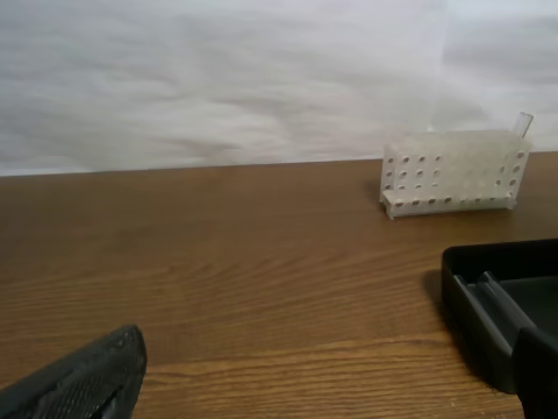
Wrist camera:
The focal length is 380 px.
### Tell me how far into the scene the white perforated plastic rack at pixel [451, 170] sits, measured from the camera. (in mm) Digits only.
473

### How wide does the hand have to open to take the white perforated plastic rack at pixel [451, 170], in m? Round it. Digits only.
0.10

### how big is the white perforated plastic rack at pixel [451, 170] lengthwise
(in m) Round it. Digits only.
0.19

